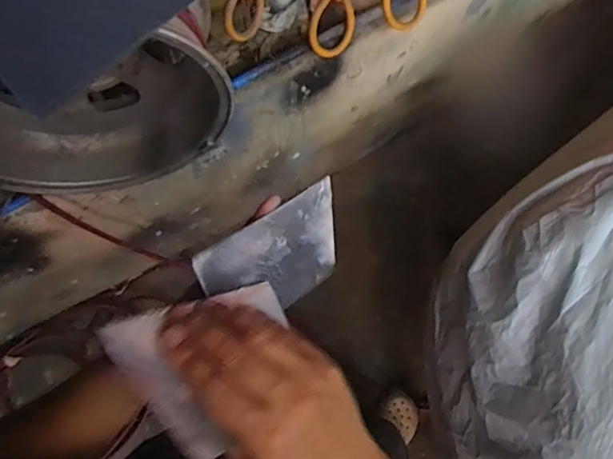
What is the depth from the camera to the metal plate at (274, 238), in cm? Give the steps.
Opposite edges: (193, 272), (332, 189)
True span across the line of sight: about 13.3 cm
Span in the image = sqrt((332 - 193)^2 + (272 - 189)^2) = 162 px
Focal length: about 500 px
Depth = focal length * true span / span in the image = 500 * 13.3 / 162 = 41.0 cm
